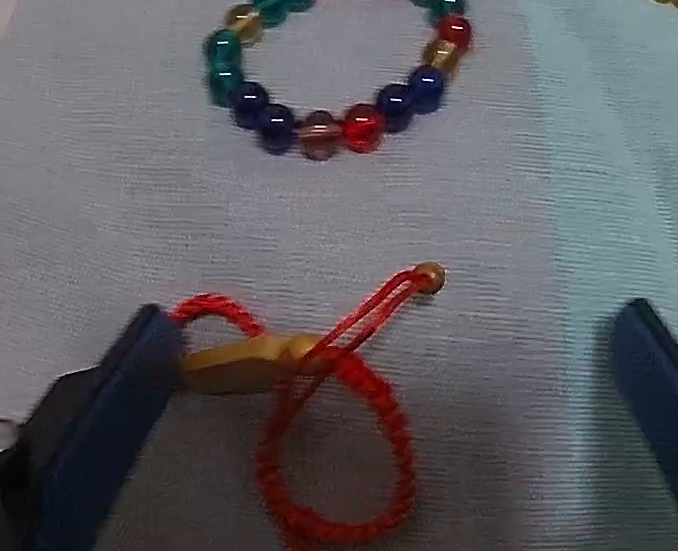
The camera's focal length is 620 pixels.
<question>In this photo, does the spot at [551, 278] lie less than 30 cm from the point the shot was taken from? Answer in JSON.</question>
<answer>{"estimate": true}</answer>
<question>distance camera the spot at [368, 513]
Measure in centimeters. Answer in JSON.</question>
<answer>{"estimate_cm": 11.2}</answer>
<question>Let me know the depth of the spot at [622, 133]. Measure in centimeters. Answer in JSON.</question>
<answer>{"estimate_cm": 13.5}</answer>
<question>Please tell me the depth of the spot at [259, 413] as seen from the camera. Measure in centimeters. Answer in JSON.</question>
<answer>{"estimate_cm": 11.8}</answer>
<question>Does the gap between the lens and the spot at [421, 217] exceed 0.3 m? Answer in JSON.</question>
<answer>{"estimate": false}</answer>
